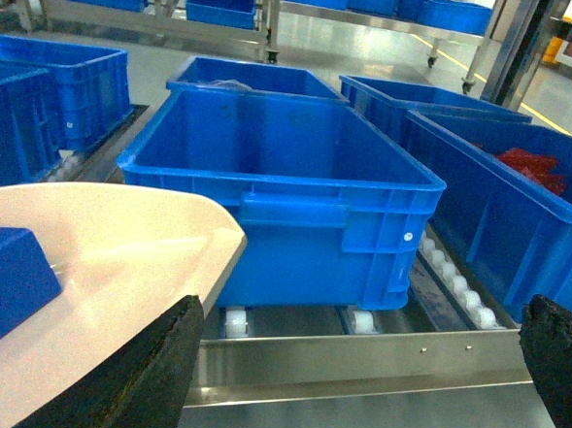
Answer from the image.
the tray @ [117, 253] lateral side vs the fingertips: Left.
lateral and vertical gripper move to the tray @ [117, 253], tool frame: 15.5 centimeters left; 8.0 centimeters down.
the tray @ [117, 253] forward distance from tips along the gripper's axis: 15.2 centimeters.
